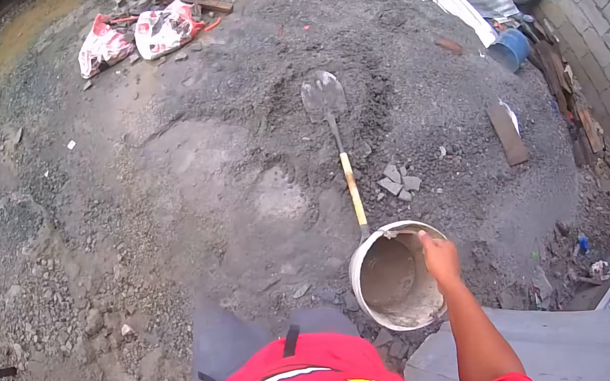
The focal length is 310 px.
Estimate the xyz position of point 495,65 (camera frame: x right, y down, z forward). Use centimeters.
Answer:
(134.8, -89.0, 176.2)

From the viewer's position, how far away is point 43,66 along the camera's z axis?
151.6cm

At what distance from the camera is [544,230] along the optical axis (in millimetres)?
1492

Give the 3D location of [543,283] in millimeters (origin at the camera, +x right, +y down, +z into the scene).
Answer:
(1398, 505, 1350)

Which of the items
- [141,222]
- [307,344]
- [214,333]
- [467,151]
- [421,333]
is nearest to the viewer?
[307,344]

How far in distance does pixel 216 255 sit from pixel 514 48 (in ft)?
7.776

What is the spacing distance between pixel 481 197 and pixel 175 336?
174.1 cm

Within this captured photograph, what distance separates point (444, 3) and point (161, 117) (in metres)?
2.292

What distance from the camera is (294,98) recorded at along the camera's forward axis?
160.9 centimetres

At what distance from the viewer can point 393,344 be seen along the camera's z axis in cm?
124.9

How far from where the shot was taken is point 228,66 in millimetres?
1734

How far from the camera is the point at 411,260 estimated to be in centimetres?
110.2

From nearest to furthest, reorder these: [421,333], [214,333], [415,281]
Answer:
[214,333]
[415,281]
[421,333]

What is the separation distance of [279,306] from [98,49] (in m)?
1.859

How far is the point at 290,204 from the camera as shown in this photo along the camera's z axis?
157.8 cm

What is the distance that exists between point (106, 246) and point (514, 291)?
6.970ft

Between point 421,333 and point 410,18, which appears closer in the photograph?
point 421,333

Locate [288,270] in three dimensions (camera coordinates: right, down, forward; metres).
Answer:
(-0.076, 0.372, 1.415)

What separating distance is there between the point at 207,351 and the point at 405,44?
6.383 ft

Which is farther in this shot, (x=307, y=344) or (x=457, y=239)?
(x=457, y=239)

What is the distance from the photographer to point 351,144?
151.7 cm

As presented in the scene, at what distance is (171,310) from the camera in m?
1.287

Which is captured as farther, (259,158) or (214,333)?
(259,158)
